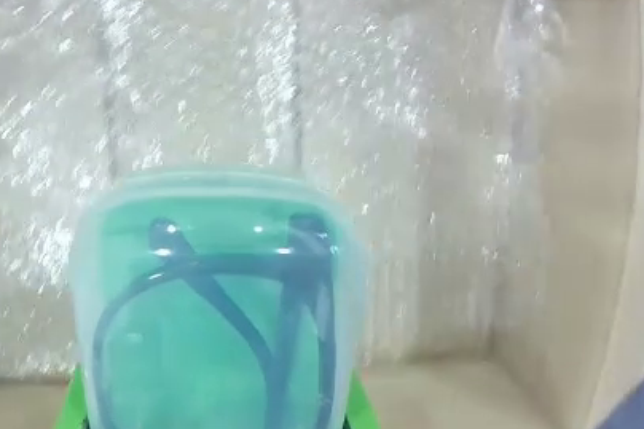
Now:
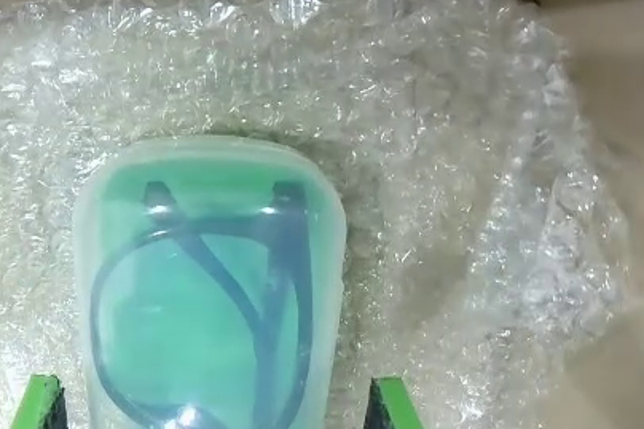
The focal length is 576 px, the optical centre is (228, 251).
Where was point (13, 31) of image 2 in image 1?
out of view
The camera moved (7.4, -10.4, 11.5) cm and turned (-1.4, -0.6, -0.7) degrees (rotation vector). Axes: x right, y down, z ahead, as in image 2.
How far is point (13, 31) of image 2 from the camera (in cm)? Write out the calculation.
Same point in image 1: out of view, so can't triangulate
Estimated depth: about 13.0 cm
